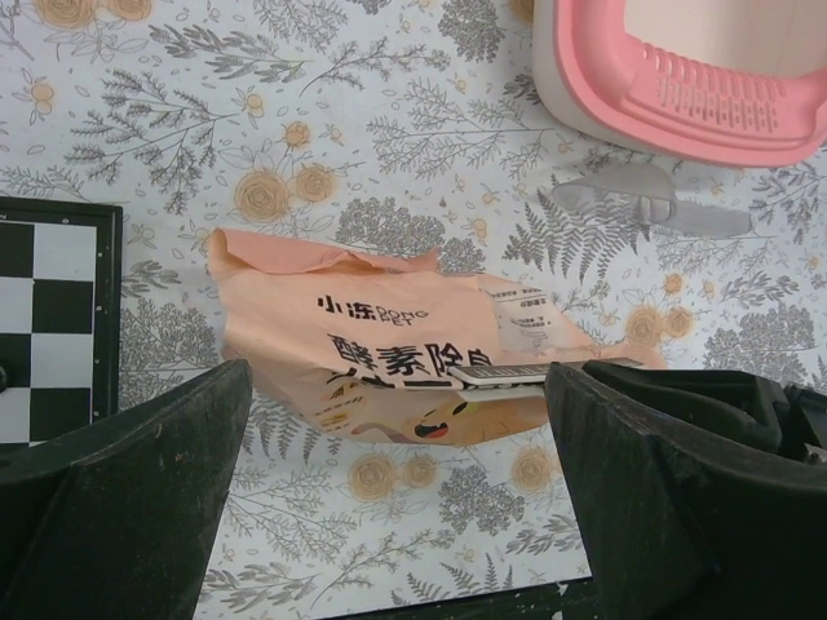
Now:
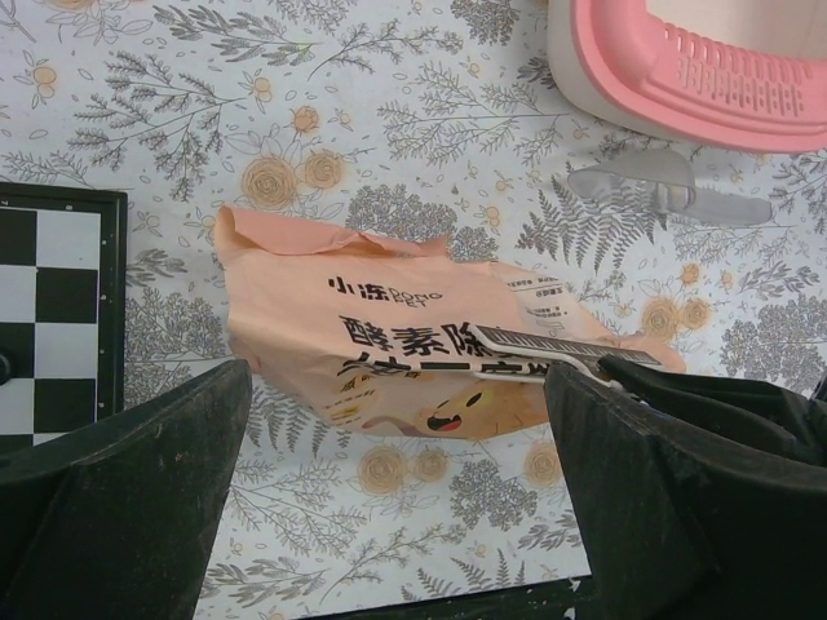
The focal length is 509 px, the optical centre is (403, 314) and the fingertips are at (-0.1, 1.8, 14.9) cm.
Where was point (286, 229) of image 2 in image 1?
[277, 250]
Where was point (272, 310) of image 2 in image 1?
[264, 323]
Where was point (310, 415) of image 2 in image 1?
[301, 422]
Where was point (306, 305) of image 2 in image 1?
[296, 322]
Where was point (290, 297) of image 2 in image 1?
[279, 310]
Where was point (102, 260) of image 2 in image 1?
[98, 272]
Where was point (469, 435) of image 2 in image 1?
[457, 442]
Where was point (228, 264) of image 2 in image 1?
[221, 283]
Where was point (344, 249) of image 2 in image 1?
[334, 267]
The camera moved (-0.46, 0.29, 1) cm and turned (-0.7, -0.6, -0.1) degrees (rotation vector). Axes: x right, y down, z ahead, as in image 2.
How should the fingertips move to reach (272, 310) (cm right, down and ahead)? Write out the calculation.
Match in image 1: (264, 323)
Lens distortion: small
Corrected for the turn = (264, 323) rotated by (0.7, 0.6, 0.1) degrees = (270, 317)
Shift in y = 317 - 310 = 7 px, too small to triangulate
Depth ≈ 20.8 cm
Right of the camera = (x - centre x) × depth / focal length = (272 - 403) × 20.8 / 509 = -5.4 cm
Down from the camera = (y - centre y) × depth / focal length = (310 - 314) × 20.8 / 509 = -0.2 cm
From the fingertips = (right, down, depth) - fingertips = (-5.4, -0.2, 20.8) - (-0.1, 1.8, 14.9) = (-5.3, -2.0, 5.9) cm
Between the fingers? no
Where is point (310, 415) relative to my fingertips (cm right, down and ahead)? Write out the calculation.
Match in image 1: (301, 422)
Lens distortion: small
Corrected for the turn = (301, 422) rotated by (0.7, 0.6, 0.1) degrees = (307, 415)
Shift in x = 307 - 310 = -3 px, too small to triangulate
Depth ≈ 38.8 cm
Right of the camera = (x - centre x) × depth / focal length = (310 - 403) × 38.8 / 509 = -7.1 cm
Down from the camera = (y - centre y) × depth / focal length = (415 - 314) × 38.8 / 509 = 7.7 cm
From the fingertips = (right, down, depth) - fingertips = (-7.1, 7.7, 38.8) - (-0.1, 1.8, 14.9) = (-7.0, 5.9, 23.9) cm
Between the fingers? no
